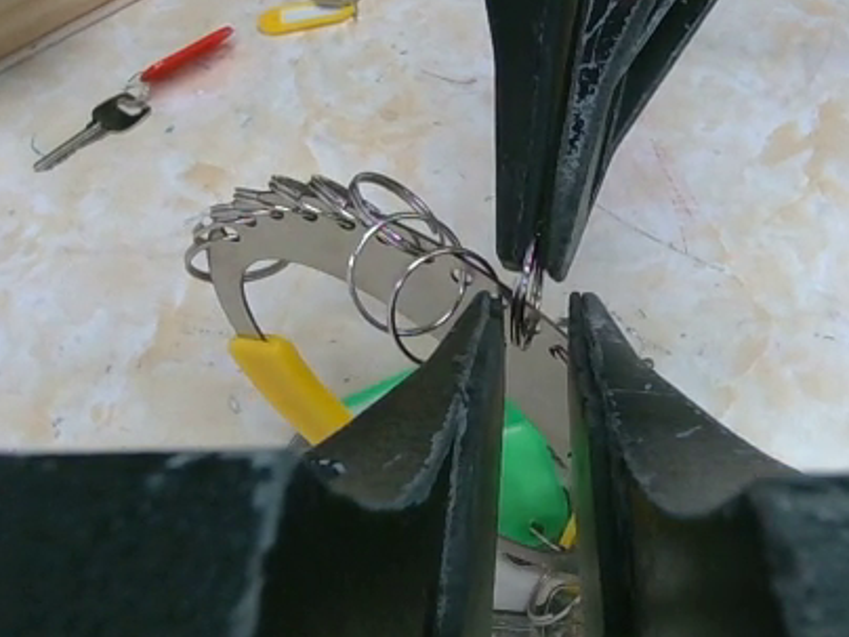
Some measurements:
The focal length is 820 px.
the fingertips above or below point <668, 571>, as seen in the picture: above
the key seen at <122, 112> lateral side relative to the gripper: left
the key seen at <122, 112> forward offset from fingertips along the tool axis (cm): 18.5
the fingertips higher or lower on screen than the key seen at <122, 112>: lower
